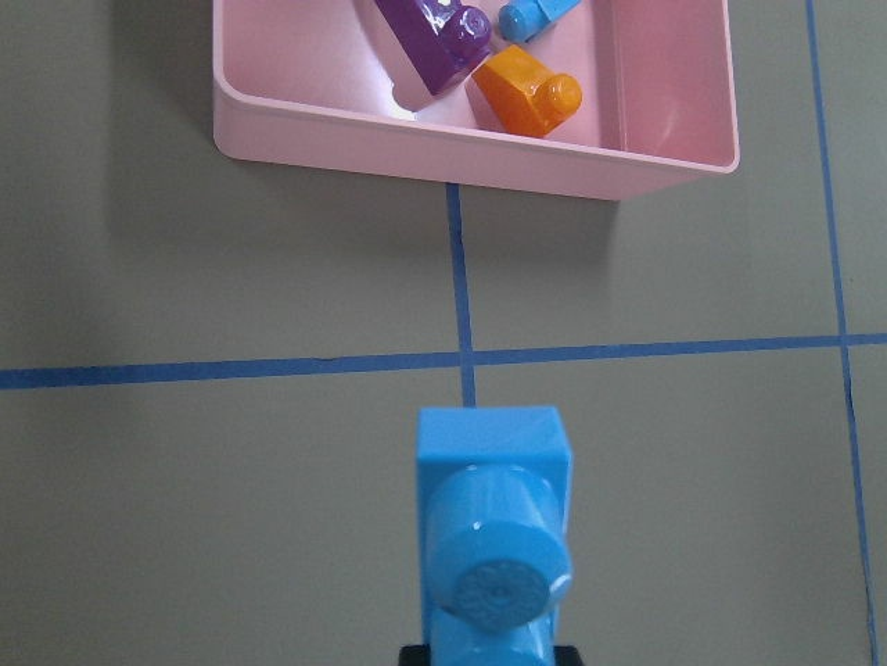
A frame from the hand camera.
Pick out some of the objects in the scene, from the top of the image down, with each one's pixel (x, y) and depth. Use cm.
1. purple plastic block: [444, 40]; 40.0 cm
2. pink plastic bin: [326, 83]; 40.8 cm
3. orange plastic block: [531, 100]; 42.8 cm

